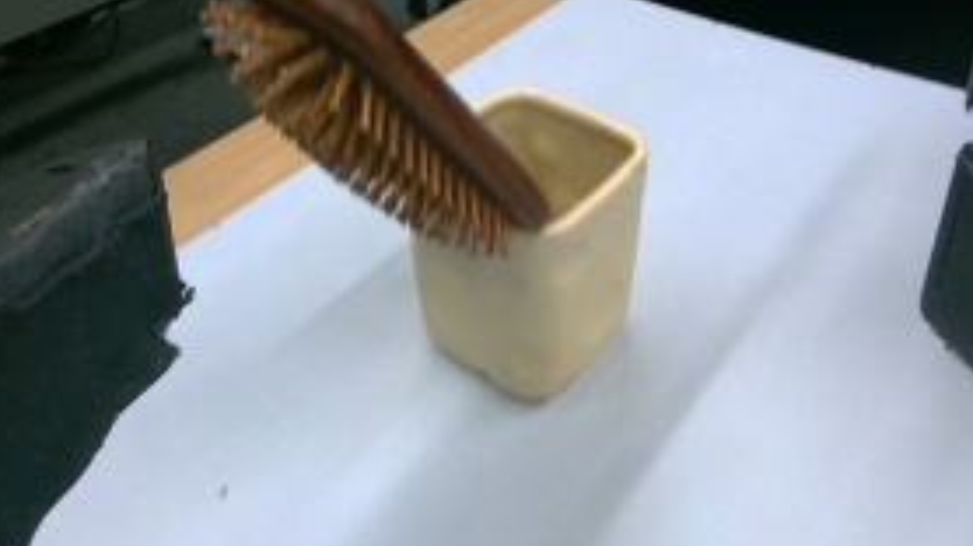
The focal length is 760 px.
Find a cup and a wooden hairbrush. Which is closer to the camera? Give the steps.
Cup: pixel (519, 309), depth ≈ 30.4 cm
Wooden hairbrush: pixel (351, 92), depth ≈ 20.9 cm
Depths: 20.9 < 30.4
Closer to the camera: wooden hairbrush
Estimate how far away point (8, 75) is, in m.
1.853
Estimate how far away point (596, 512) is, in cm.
30.7
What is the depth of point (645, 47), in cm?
59.2
